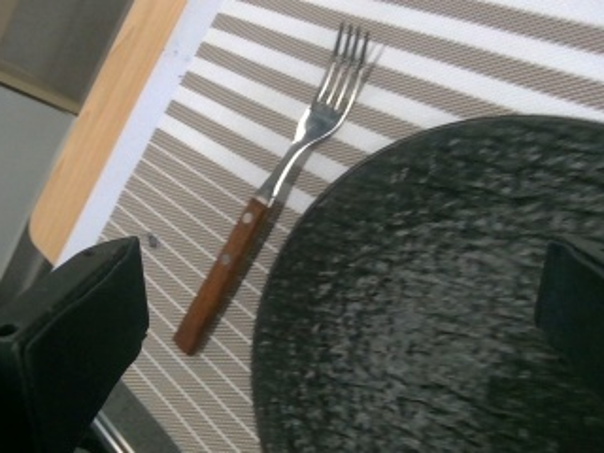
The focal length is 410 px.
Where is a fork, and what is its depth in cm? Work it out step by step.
Location: (323, 116)
Edges: (191, 354), (364, 33)
Apparent size = √((364 − 191)² + (354 − 33)²) = 365 px
Real size ≈ 20.7 cm
Distance = focal length × real size ÷ apparent size = 410 × 20.7 ÷ 365 = 23.3 cm
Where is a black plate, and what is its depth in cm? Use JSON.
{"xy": [408, 363], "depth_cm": 17.6}
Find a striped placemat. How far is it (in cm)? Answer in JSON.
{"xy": [582, 59], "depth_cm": 17.5}
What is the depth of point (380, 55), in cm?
21.9
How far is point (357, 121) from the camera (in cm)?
21.9
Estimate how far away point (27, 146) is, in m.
1.18
